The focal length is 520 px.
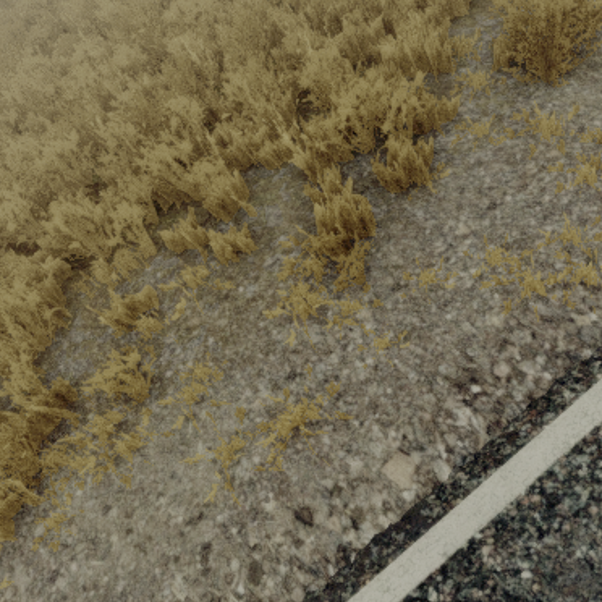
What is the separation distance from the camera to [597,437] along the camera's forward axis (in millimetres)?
2638

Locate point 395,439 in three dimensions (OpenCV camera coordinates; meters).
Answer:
(0.60, 0.86, 3.17)

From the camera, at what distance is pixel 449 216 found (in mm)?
3993

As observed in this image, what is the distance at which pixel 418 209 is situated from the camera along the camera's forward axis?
4.13 metres

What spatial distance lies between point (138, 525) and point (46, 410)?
3.69 ft

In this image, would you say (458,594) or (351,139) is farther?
(351,139)

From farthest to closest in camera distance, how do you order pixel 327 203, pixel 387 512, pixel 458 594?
pixel 327 203
pixel 387 512
pixel 458 594

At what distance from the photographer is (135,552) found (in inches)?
132

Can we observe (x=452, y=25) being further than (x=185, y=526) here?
Yes

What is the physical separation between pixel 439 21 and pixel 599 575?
18.0 ft

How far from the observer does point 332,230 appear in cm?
412

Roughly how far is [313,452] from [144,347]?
1.76m

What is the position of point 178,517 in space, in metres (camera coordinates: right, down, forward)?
(-0.78, 1.40, 3.39)

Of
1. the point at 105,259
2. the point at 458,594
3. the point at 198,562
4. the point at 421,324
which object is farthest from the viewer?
the point at 105,259

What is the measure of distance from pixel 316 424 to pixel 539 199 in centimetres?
235

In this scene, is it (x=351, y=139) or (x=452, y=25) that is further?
(x=452, y=25)

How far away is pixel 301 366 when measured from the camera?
3699 millimetres

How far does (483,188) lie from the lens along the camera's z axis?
4.03 meters

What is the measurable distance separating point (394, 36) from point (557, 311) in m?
4.09

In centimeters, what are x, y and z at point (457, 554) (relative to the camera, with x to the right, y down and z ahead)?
(81, 130, 258)

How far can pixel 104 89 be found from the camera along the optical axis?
670cm

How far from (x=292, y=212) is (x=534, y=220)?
6.60 feet

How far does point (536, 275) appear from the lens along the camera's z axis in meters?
3.30
